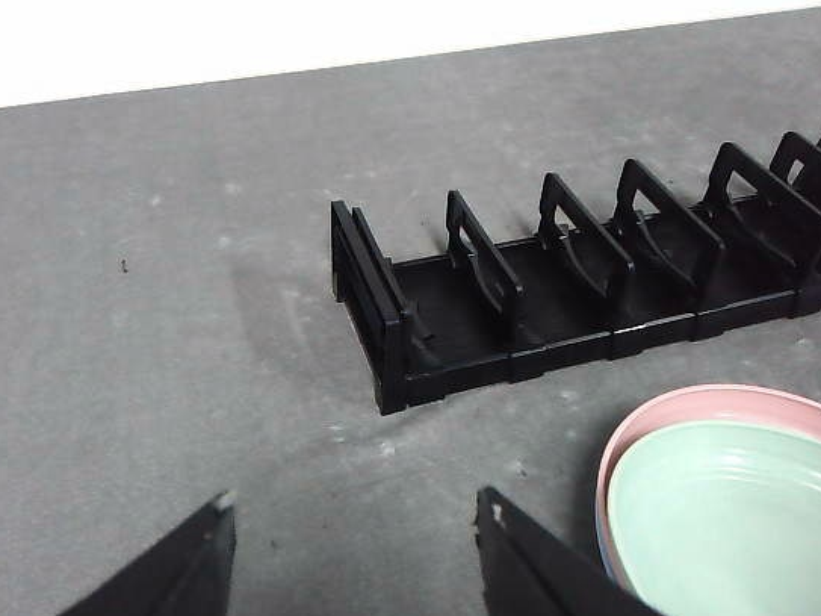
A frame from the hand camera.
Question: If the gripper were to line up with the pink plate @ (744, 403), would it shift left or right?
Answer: Right

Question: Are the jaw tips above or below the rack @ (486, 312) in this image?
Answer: Below

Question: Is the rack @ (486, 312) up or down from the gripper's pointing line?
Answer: Down

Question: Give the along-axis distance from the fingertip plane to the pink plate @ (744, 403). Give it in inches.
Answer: Approx. 10.0 in

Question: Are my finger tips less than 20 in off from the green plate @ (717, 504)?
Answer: Yes

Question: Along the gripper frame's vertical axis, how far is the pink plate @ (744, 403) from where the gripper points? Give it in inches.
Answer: 3.8 in down

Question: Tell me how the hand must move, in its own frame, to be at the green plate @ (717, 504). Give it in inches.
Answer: 7.6 in right, 5.5 in down, 8.4 in forward

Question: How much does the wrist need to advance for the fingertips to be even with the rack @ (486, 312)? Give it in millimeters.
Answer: Approx. 342 mm

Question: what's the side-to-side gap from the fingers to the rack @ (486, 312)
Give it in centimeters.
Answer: 8.6 cm right

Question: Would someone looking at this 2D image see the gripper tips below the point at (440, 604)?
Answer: No

